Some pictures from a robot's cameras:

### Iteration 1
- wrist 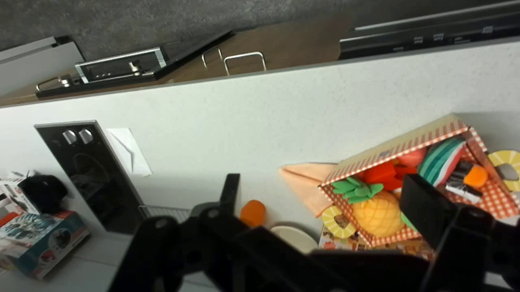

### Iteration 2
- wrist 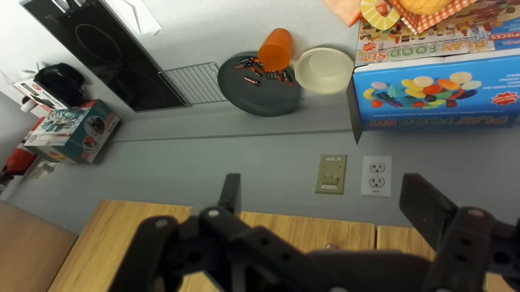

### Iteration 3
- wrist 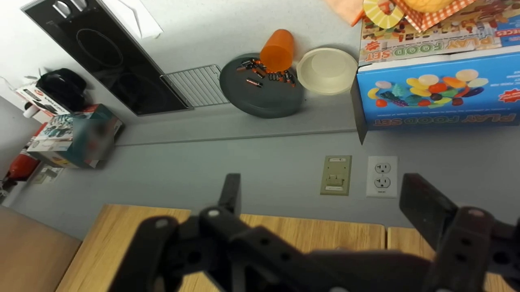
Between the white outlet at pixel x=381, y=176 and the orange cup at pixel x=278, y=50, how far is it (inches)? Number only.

15.2

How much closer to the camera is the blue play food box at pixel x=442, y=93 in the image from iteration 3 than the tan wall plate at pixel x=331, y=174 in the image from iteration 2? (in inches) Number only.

8.6

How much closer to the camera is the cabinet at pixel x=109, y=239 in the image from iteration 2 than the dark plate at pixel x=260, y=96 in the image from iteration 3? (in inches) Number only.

18.3

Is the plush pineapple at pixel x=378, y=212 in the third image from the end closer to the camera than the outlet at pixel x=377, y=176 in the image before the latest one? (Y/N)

Y

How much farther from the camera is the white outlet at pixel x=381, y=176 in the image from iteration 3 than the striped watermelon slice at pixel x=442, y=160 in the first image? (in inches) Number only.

8.7

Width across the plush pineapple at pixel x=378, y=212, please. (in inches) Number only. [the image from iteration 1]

3.0

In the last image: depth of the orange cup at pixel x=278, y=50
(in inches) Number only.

27.0

